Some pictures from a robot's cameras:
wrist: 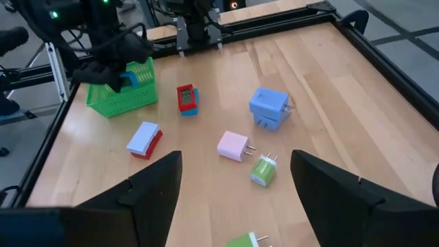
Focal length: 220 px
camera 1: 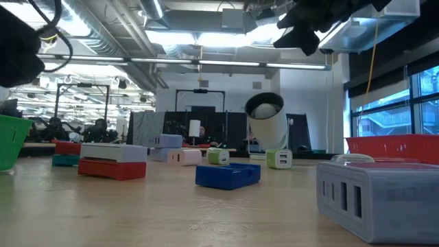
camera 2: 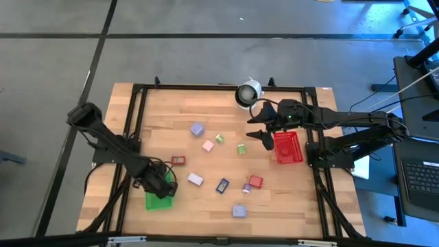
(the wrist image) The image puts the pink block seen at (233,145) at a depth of 369 millimeters.
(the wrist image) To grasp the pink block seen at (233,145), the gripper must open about 45 millimeters.
